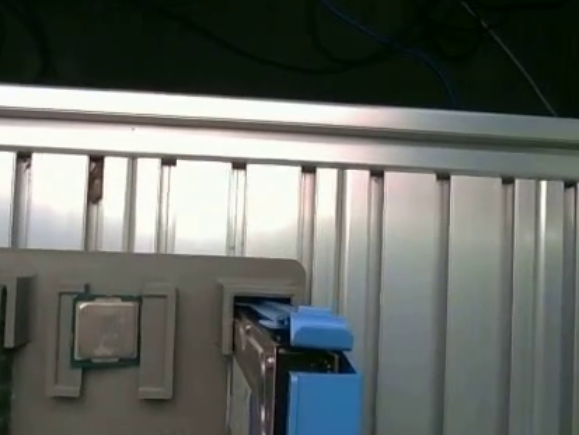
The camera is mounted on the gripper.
I'd like to know the distance between the disk at [258, 407] and the blue rails at [320, 413]. Answer in a sentence. -> Between the disk at [258, 407] and the blue rails at [320, 413], the distance is 26 millimetres.
What is the true 3D distance from pixel [167, 25] to pixel [142, 236]? Answer in a sentence. -> Pixel [142, 236] lies at a distance from pixel [167, 25] of about 936 millimetres.
Compute the depth of the disk at [258, 407] in camera coordinates. Answer in a sentence. -> The camera's distance to the disk at [258, 407] comes out to 168 millimetres.
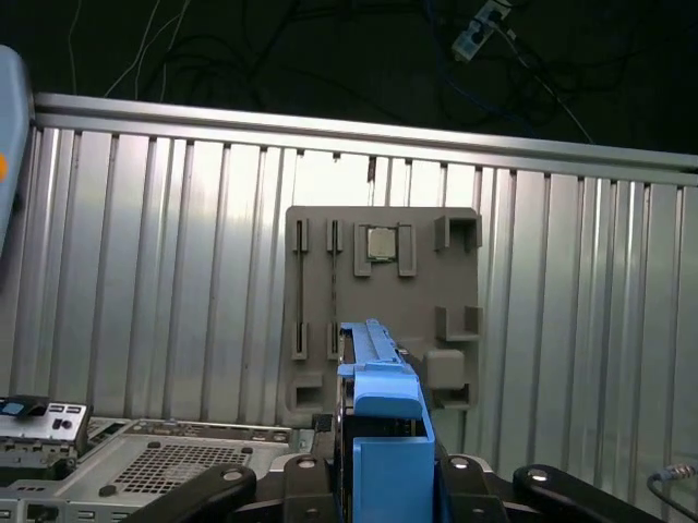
I'd like to know the distance between the table at [164, 271] and pixel [596, 170]. Answer in a sentence. -> Between the table at [164, 271] and pixel [596, 170], the distance is 487 millimetres.
What is the true 3D distance from pixel [67, 214] to pixel [624, 402]? Answer in a sentence. -> Pixel [624, 402] lies at a distance from pixel [67, 214] of about 637 millimetres.
Compute the depth of pixel [67, 214] in camera coordinates. Tell me briefly. -> The camera's distance to pixel [67, 214] comes out to 452 millimetres.
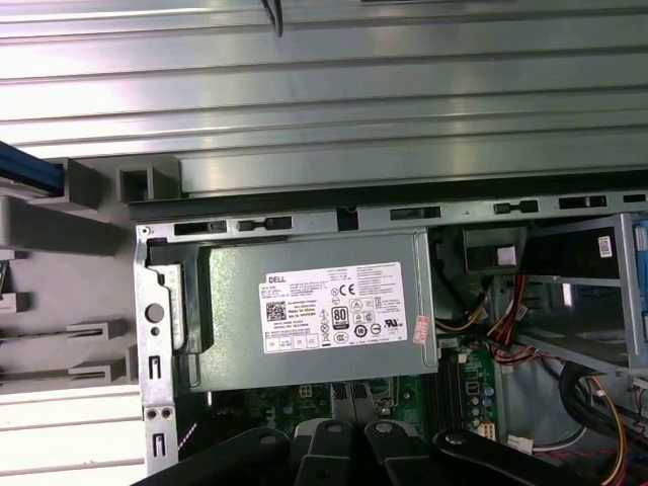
I'd like to know the distance between pixel [608, 358] and the thin blue strip at [21, 169]. Answer in a sentence. -> Between pixel [608, 358] and the thin blue strip at [21, 169], the distance is 408 millimetres.
What is the true 3D distance from pixel [281, 250] to the holder at [70, 192]? Answer in a sentence. -> The holder at [70, 192] lies at a distance from pixel [281, 250] of about 223 millimetres.
Compute the depth of the holder at [70, 192] in camera coordinates. Answer in a sentence. -> The camera's distance to the holder at [70, 192] comes out to 328 millimetres.
